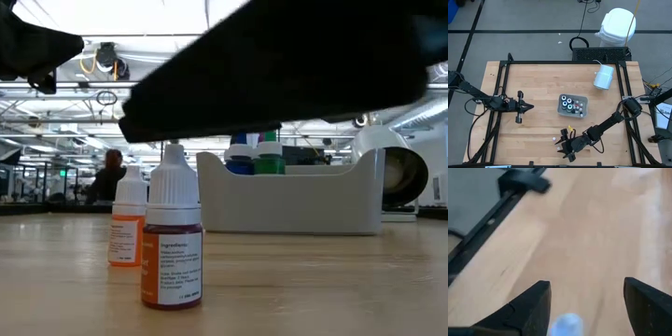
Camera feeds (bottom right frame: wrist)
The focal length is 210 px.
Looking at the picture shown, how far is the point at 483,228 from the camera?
0.668ft

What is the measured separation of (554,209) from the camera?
0.231 meters

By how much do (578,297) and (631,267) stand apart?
0.201ft

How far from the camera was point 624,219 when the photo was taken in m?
0.232

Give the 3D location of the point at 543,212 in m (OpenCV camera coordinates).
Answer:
(-0.017, -0.042, 0.225)

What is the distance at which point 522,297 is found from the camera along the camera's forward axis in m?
0.081

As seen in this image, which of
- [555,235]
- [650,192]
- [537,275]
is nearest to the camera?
[537,275]

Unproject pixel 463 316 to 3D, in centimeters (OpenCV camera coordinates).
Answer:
(-6.7, 4.5, 14.7)

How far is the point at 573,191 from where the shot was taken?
0.844 feet

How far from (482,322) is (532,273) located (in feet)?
0.366

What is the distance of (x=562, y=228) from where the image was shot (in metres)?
0.213

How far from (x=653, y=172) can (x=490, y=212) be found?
0.811ft

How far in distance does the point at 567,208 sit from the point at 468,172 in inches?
67.54

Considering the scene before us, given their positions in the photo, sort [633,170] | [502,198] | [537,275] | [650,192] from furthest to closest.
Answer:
1. [633,170]
2. [650,192]
3. [502,198]
4. [537,275]

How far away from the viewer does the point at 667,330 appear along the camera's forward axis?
0.221ft

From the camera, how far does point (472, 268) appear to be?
17.3 cm

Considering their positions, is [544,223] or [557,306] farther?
[544,223]

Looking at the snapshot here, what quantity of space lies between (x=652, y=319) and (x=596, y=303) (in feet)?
0.286

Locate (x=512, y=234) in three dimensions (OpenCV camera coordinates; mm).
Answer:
(-45, -17, 201)

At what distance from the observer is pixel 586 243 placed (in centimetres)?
20.3

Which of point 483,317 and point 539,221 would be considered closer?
point 483,317

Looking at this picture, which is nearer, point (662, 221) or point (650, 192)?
point (662, 221)

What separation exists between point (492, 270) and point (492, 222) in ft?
0.190
